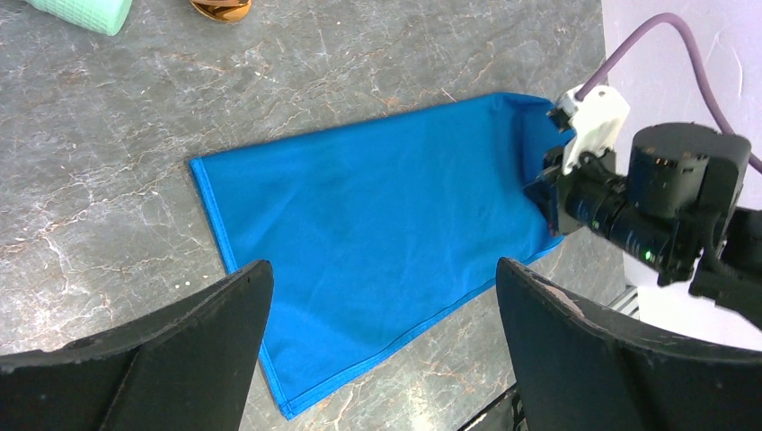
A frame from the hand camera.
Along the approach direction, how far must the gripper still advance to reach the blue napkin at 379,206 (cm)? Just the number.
18.0

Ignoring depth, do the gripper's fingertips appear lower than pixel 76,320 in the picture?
no

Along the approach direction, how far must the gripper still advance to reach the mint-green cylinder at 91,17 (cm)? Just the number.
16.0

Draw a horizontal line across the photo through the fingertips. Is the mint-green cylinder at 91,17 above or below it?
above

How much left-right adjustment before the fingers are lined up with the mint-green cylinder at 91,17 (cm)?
left: 17.5

